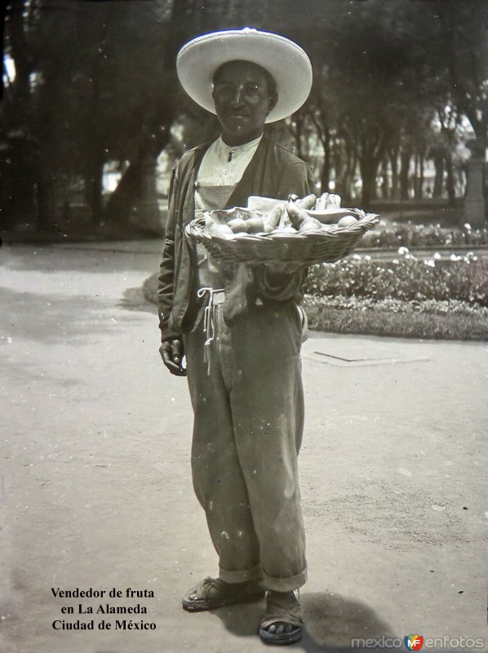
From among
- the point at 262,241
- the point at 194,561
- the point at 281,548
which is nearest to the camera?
the point at 262,241

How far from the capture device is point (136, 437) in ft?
15.6

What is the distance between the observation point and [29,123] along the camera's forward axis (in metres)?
3.87

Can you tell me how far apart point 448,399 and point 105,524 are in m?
2.88

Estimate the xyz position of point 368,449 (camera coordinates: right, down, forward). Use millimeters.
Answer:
(789, 778, 4715)

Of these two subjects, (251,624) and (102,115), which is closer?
(251,624)

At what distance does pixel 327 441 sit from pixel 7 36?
3006 millimetres

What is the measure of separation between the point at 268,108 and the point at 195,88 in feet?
1.16

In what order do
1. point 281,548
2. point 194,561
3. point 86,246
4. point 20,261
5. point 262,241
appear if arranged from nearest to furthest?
point 262,241 → point 281,548 → point 194,561 → point 20,261 → point 86,246

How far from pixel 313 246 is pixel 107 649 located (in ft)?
5.76

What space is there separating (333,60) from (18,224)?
197 centimetres

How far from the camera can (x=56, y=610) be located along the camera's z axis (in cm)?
304

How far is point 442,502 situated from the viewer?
402 cm

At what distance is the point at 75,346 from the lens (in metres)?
5.40

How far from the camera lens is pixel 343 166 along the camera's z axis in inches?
204

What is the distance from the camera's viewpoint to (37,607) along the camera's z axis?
3.05 metres

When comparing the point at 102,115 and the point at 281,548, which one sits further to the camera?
the point at 102,115

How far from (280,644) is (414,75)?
3.55 metres

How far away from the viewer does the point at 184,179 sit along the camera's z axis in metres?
3.05

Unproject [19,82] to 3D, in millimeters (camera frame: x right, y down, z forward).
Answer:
(-1124, -1226, 3732)

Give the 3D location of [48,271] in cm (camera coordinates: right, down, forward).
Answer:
(-120, -34, 457)

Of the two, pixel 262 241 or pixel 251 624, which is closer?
pixel 262 241

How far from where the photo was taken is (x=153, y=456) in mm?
4500
